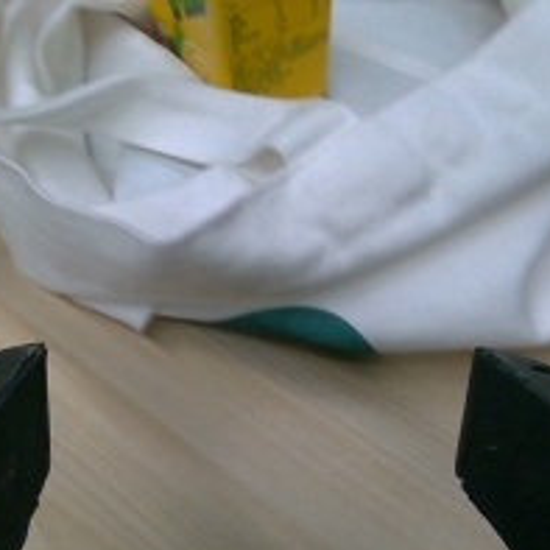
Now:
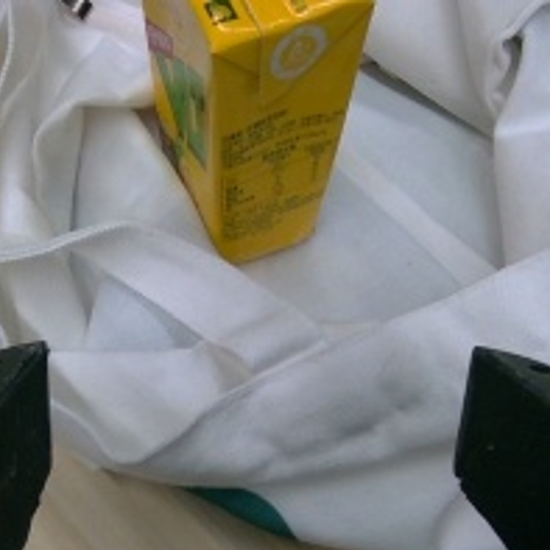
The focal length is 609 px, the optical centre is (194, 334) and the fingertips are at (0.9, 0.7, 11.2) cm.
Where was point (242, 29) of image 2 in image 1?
out of view
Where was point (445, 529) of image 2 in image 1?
[535, 294]
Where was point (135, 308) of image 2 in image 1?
[157, 169]
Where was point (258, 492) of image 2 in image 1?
[314, 304]
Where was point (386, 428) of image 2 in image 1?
[442, 190]
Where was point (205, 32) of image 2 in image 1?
out of view
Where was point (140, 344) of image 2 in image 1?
[166, 185]
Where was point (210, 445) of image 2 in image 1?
[254, 232]
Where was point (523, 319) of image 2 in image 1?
out of view
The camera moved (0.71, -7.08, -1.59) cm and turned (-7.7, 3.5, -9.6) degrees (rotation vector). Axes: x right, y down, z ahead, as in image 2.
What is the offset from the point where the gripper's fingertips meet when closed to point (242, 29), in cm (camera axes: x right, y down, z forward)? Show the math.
In image 1: out of view, so can't triangulate
Depth by eye ≈ 13.5 cm
Right of the camera = (x - centre x) * depth / focal length = (242 - 194) * 13.5 / 609 = 1.1 cm
Down from the camera = (y - centre y) * depth / focal length = (29 - 334) * 13.5 / 609 = -6.8 cm
Offset = (right, down, depth) - fingertips = (1.1, -6.8, 13.5) - (0.9, 0.7, 11.2) = (0.2, -7.5, 2.3) cm
Would the fingertips close on that exact spot? no
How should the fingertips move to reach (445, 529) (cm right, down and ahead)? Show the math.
In image 1: (535, 294)
Lens distortion: small
Without the rotation = (535, 294) rotated by (7.7, -3.5, 9.6) degrees = (500, 267)
Disparity in y = 267 - 529 = -262 px
Pixels from centre = 267 - 334 = -67 px
Depth = (focal length * move down - pixels from centre * move ahead) / disparity = (609 * (-7.08) - (-67) * (-1.59)) / (-262) = (-4311.72 - 106.53) / (-262) = -4418.25 / (-262) = 16.9 cm
Right of the camera = (x - centre x) * depth / focal length = (445 - 194) * 16.9 / 609 = 7.0 cm
Down from the camera = (y - centre y) * depth / focal length = (529 - 334) * 16.9 / 609 = 5.4 cm
Offset = (right, down, depth) - fingertips = (7.0, 5.4, 16.9) - (0.9, 0.7, 11.2) = (6.1, 4.7, 5.7) cm
Would the fingertips close on that exact spot? no
